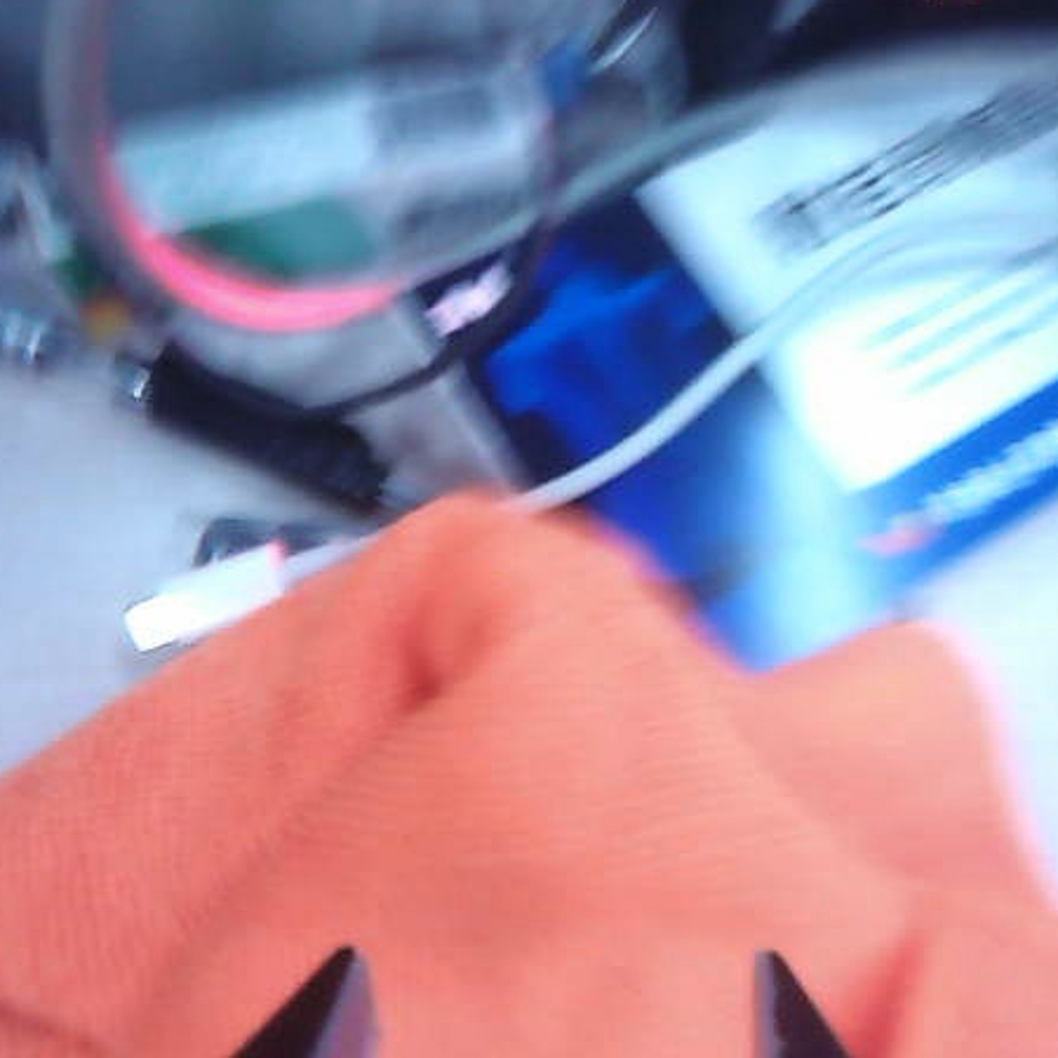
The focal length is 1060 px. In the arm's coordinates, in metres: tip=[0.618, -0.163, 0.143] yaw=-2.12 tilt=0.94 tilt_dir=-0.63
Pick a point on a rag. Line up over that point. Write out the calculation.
Rag: at (527, 842)
Going straight down, the gripper lands at: (542, 984)
Offset right in the image ~ -0.003 m
Offset up in the image ~ 0.016 m
Image right, in the arm's axes = (cos(yaw), sin(yaw)) = (cos(-2.12), sin(-2.12)) = (-0.522, -0.853)
Image up, in the arm's axes = (-sin(yaw), cos(yaw)) = (0.853, -0.522)
Move = offset right * image right + offset up * image up = -0.003 * (-0.522, -0.853) + 0.016 * (0.853, -0.522) = (0.015, -0.006) m
Goal = tip + move = (0.618, -0.163) + (0.015, -0.006) = (0.633, -0.169) m
Distance to move = sqrt(0.015**2 + (-0.006)**2) = 0.016 m
Lined up before moving (within 0.02 m)? 0.016 < 0.02, so yes
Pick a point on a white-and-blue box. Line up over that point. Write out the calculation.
White-and-blue box: at (948, 370)
Going straight down, the gripper lands at: (542, 984)
Offset right in the image ~ 0.068 m
Offset up in the image ~ 0.107 m
Image right, in the arm's axes = (cos(yaw), sin(yaw)) = (cos(-2.12), sin(-2.12)) = (-0.522, -0.853)
Image up, in the arm's axes = (-sin(yaw), cos(yaw)) = (0.853, -0.522)
Move = offset right * image right + offset up * image up = 0.068 * (-0.522, -0.853) + 0.107 * (0.853, -0.522) = (0.056, -0.114) m
Goal = tip + move = (0.618, -0.163) + (0.056, -0.114) = (0.674, -0.277) m
Distance to move = sqrt(0.056**2 + (-0.114)**2) = 0.127 m
Lined up before moving (within 0.02 m)? 0.127 >= 0.02, so no
